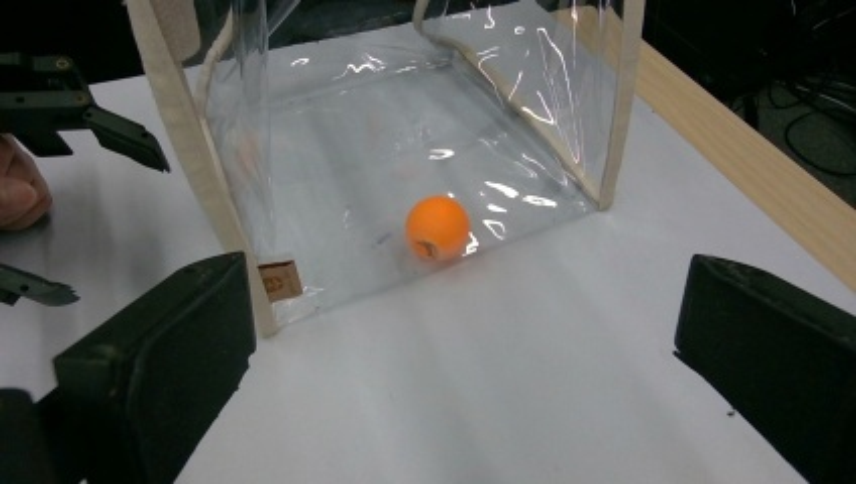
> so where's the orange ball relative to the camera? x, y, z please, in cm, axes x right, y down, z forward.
(0.7, -1.2, 26.8)
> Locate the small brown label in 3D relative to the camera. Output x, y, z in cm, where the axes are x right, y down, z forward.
(-7.3, 1.8, 22.1)
